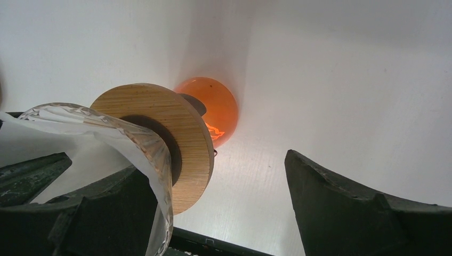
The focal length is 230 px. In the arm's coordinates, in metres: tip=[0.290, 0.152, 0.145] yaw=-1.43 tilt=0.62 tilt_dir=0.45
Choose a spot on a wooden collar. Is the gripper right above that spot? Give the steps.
Wooden collar: pixel (176, 134)
Going straight down, the gripper lands at: (250, 108)
Offset right in the image ≈ -0.030 m
Offset up in the image ≈ 0.013 m (measured in the arm's xy plane; from this camera angle, the point appears below the landing spot)
Image right, in the arm's axes = (cos(yaw), sin(yaw)) = (cos(-1.43), sin(-1.43)) = (0.140, -0.990)
Image up, in the arm's axes = (-sin(yaw), cos(yaw)) = (0.990, 0.140)
Move = offset right × image right + offset up × image up = -0.030 × (0.140, -0.990) + 0.013 × (0.990, 0.140) = (0.009, 0.032) m
Goal = tip + move = (0.290, 0.152) + (0.009, 0.032) = (0.299, 0.184) m
Distance to move = √(0.009² + 0.032²) = 0.033 m
Lined up (within 0.02 m)? 0.033 ≥ 0.02, so no
